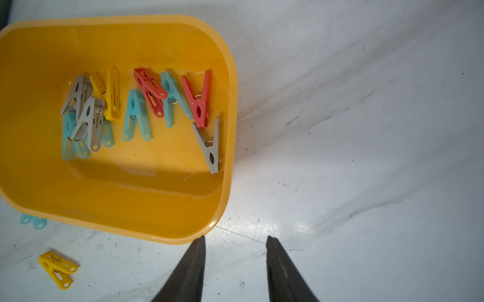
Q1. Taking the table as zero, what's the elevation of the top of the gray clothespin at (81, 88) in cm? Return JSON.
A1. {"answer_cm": 2.1}

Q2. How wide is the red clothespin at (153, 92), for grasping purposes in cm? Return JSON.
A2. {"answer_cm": 2.2}

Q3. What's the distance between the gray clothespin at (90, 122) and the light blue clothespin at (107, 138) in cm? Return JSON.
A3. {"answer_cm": 2.5}

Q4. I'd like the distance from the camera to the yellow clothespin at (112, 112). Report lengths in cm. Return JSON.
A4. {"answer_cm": 19.6}

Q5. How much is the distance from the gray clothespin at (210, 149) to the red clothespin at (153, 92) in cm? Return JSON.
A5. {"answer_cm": 8.3}

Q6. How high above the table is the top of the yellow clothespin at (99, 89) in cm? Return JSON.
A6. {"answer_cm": 1.6}

